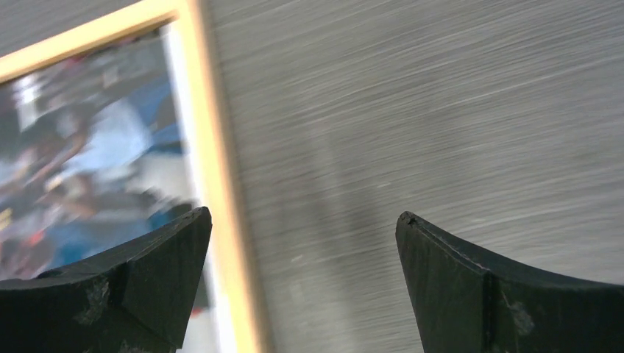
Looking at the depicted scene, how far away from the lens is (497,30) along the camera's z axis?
231 mm

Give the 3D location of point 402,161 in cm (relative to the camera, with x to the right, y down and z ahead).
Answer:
(7.0, -1.4, 23.6)

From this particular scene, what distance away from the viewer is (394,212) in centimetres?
23.4

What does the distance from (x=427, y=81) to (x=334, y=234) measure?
13.5cm

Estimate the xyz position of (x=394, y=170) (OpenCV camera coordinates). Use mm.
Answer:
(64, -8, 237)

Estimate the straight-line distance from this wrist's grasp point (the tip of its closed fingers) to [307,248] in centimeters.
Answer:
10.1

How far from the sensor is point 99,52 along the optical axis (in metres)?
0.31

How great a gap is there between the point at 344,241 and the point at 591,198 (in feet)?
0.55

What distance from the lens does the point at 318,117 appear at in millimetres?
253

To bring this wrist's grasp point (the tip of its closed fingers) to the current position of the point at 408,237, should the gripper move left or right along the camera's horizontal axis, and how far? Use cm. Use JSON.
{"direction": "right", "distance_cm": 4.5}

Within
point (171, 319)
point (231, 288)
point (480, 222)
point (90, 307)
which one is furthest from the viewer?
point (231, 288)

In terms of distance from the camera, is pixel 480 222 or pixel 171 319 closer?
pixel 171 319

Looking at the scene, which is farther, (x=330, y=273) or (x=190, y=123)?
(x=190, y=123)

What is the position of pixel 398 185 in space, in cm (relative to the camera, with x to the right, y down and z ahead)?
(6.7, 0.4, 23.5)

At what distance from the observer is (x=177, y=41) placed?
0.28 m

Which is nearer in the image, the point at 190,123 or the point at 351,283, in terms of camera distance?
the point at 351,283

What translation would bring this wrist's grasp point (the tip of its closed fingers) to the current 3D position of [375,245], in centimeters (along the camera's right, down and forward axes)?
(5.3, 3.0, 8.4)

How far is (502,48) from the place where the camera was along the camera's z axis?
229mm

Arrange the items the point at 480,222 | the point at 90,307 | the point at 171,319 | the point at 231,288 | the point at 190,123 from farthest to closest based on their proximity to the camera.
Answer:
the point at 190,123, the point at 231,288, the point at 480,222, the point at 171,319, the point at 90,307

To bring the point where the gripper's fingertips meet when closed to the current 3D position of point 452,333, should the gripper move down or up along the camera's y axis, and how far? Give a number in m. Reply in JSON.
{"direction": "down", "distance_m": 0.027}

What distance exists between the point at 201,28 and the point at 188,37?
0.01 meters

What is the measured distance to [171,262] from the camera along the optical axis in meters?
0.11

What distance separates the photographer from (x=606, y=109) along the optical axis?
21.1 centimetres

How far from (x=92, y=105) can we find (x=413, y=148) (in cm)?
29.3

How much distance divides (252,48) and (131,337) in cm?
24.4

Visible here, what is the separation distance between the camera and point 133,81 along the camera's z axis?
0.29 m

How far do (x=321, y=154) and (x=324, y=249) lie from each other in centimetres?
7.3
